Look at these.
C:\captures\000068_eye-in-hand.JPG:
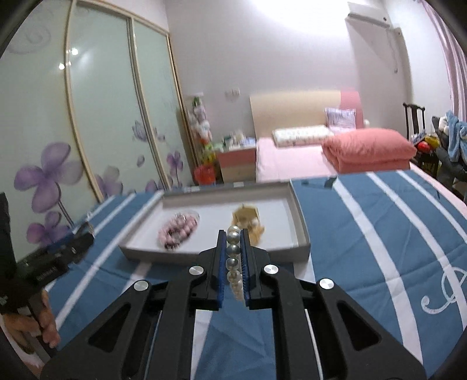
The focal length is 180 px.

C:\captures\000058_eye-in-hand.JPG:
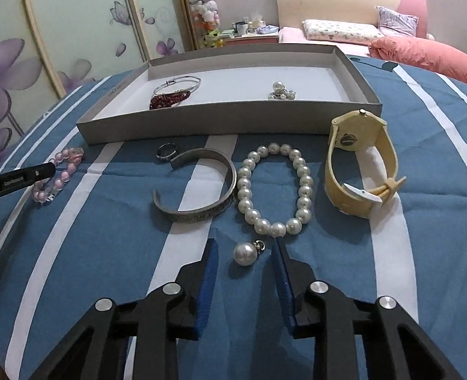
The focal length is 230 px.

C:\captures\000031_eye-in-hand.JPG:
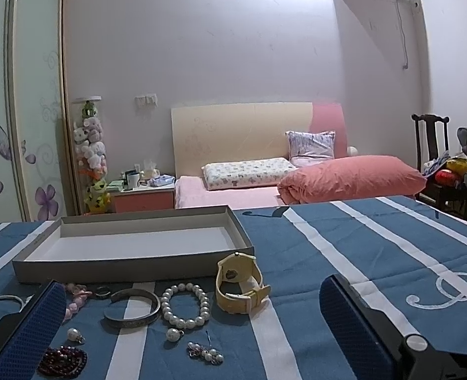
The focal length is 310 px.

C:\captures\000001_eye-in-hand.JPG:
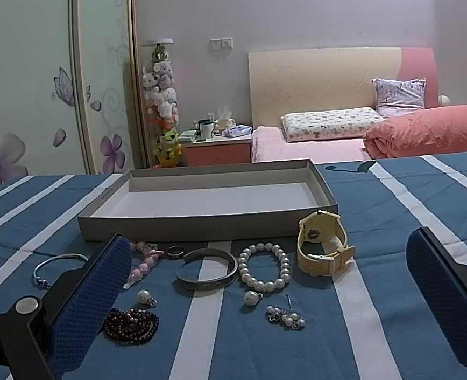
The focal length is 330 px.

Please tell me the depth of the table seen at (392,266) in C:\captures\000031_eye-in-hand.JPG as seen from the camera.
about 0.4 meters
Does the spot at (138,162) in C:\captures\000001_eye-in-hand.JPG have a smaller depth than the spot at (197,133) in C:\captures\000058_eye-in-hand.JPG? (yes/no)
no
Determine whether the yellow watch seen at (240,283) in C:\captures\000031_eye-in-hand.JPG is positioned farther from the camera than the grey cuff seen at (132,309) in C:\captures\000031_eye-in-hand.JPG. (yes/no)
yes
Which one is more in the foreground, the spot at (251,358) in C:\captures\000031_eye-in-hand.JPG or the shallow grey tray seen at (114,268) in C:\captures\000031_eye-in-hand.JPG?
the spot at (251,358) in C:\captures\000031_eye-in-hand.JPG
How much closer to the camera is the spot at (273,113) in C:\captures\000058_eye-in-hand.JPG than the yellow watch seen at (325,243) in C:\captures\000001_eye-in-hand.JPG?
0.2 meters
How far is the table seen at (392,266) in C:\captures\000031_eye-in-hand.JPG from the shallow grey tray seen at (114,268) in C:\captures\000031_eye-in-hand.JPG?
about 0.4 meters
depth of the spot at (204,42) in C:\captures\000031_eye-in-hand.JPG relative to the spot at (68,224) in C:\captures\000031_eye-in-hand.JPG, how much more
about 1.8 meters
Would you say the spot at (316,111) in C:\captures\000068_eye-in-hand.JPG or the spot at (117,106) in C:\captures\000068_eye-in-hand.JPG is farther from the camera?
the spot at (316,111) in C:\captures\000068_eye-in-hand.JPG
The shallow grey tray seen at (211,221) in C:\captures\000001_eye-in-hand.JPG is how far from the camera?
about 0.4 meters
